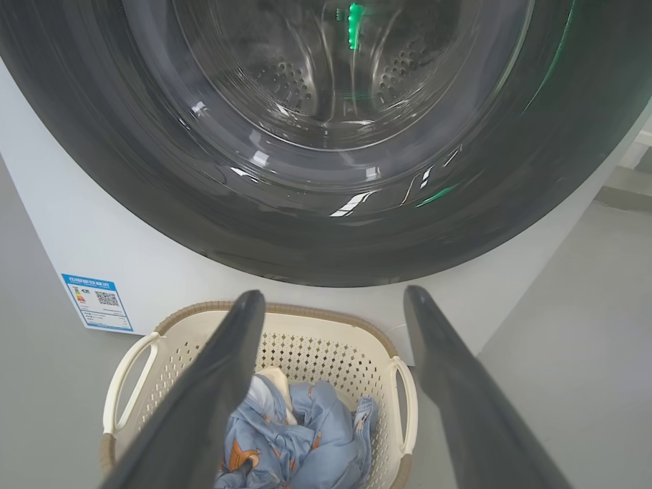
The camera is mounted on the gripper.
Can you tell me which is farther away, pixel x=28, y=160 or pixel x=153, y=67?
(A) pixel x=28, y=160
(B) pixel x=153, y=67
A

Estimate how far from the lens pixel x=387, y=439 is.
(A) 1735 mm
(B) 1054 mm
(C) 640 mm
(D) 389 mm
D

Depth of pixel x=191, y=114 from the viewer?
(A) 320 mm
(B) 663 mm
A

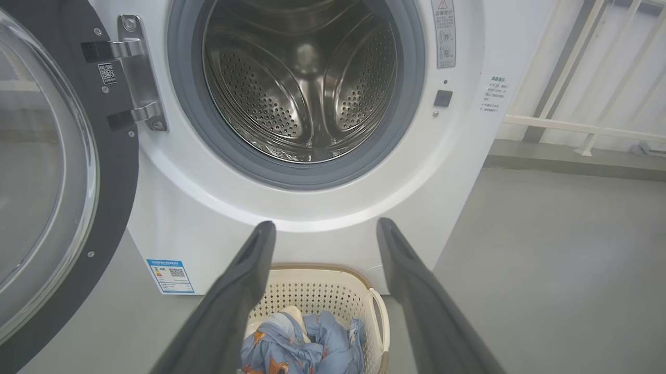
Can you tell me which is farther away, pixel x=585, y=61 or pixel x=167, y=248?
(A) pixel x=167, y=248
(B) pixel x=585, y=61
B

Estimate how far from the lens pixel x=351, y=241 is.
(A) 1612 mm
(B) 1075 mm
(C) 478 mm
(D) 717 mm
C

Depth of pixel x=263, y=336 from the viewer?
(A) 880 mm
(B) 1849 mm
(C) 418 mm
(D) 3886 mm
C

